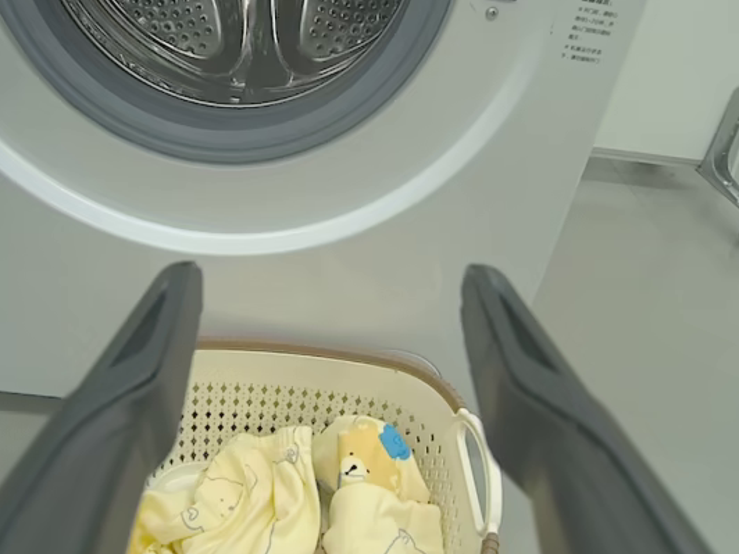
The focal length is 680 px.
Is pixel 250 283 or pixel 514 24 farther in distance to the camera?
pixel 250 283

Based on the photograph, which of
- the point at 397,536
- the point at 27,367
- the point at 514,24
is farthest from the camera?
the point at 27,367

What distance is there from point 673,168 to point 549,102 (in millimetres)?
1084

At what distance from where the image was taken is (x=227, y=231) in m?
0.57

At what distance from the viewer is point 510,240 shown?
1.866 feet

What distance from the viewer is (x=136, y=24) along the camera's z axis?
49.0cm

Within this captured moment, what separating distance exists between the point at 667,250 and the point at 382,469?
0.78m

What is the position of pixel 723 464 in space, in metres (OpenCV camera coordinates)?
(0.389, 0.205, 0.806)

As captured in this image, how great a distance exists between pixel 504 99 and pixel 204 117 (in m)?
0.23

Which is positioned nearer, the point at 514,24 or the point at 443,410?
the point at 514,24

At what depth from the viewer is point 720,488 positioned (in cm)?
77.9

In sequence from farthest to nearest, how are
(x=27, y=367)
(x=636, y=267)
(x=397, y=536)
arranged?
(x=636, y=267)
(x=27, y=367)
(x=397, y=536)

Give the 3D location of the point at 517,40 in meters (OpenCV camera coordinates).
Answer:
(0.106, -0.167, 0.476)

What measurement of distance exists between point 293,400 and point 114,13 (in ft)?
1.21

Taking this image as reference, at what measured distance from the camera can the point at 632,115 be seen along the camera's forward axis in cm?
125.7

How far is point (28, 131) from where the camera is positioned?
0.51m

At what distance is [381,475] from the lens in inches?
23.26

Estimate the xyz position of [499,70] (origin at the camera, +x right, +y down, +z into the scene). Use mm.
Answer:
(95, -150, 490)

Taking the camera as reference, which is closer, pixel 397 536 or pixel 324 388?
pixel 397 536

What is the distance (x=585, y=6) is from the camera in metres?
0.45

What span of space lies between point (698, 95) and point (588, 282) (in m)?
0.48

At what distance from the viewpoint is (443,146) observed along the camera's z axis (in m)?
0.53

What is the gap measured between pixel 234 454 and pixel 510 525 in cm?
26.4
